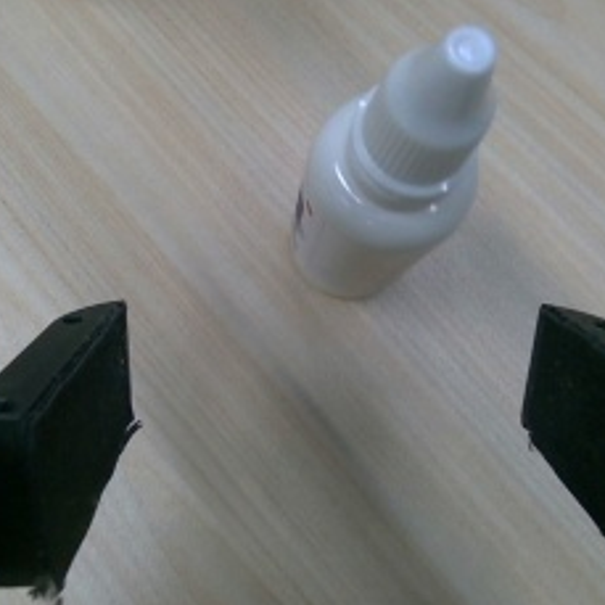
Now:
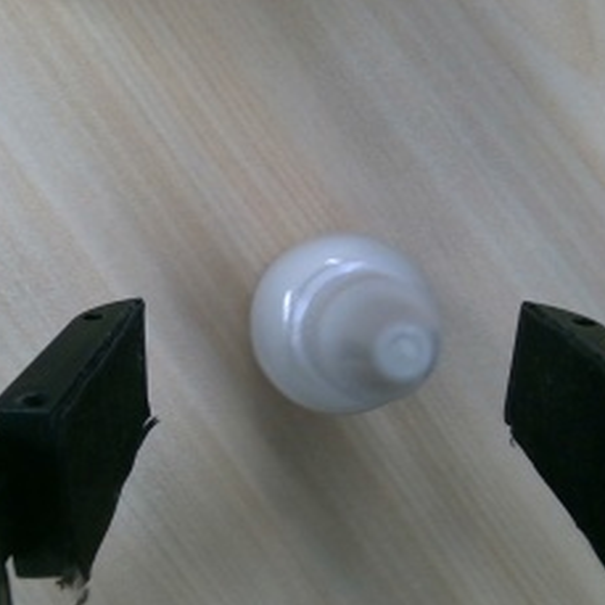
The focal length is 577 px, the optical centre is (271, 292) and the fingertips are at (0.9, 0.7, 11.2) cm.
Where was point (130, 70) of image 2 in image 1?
[161, 53]
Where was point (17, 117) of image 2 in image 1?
[61, 100]
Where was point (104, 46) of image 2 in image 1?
[136, 36]
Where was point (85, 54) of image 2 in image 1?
[120, 43]
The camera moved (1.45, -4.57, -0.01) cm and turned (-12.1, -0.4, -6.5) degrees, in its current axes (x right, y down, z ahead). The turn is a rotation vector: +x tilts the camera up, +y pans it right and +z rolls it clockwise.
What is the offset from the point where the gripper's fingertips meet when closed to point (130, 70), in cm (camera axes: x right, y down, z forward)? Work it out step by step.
Same point in image 1: (161, 53)
Lens distortion: small
Corrected for the turn = (161, 53) rotated by (12.1, 0.4, 6.5) degrees = (190, -118)
Parallax in y = -118 − 70 = -188 px
Pixels from centre = -118 − 292 = -410 px
Depth = (focal length × move down − pixels from centre × move ahead) / parallax = (577 × (-4.57) − (-410) × (-0.01)) / (-188) = (-2636.89 − 4.1) / (-188) = -2640.99 / (-188) = 14.0 cm
Right of the camera = (x − centre x) × depth / focal length = (130 − 271) × 14.0 / 577 = -3.4 cm
Down from the camera = (y − centre y) × depth / focal length = (70 − 292) × 14.0 / 577 = -5.4 cm
Offset = (right, down, depth) − fingertips = (-3.4, -5.4, 14.0) − (0.9, 0.7, 11.2) = (-4.3, -6.1, 2.8) cm
Between the fingers? no
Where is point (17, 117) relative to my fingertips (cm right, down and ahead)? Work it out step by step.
Same point in image 1: (61, 100)
Lens distortion: small
Corrected for the turn = (61, 100) rotated by (12.1, 0.4, 6.5) degrees = (76, -73)
Parallax in y = -73 − 117 = -190 px
Pixels from centre = -73 − 292 = -365 px
Depth = (focal length × move down − pixels from centre × move ahead) / parallax = (577 × (-4.57) − (-365) × (-0.01)) / (-190) = (-2636.89 − 3.65) / (-190) = -2640.54 / (-190) = 13.9 cm
Right of the camera = (x − centre x) × depth / focal length = (17 − 271) × 13.9 / 577 = -6.1 cm
Down from the camera = (y − centre y) × depth / focal length = (117 − 292) × 13.9 / 577 = -4.2 cm
Offset = (right, down, depth) − fingertips = (-6.1, -4.2, 13.9) − (0.9, 0.7, 11.2) = (-7.0, -4.9, 2.7) cm
Between the fingers? no
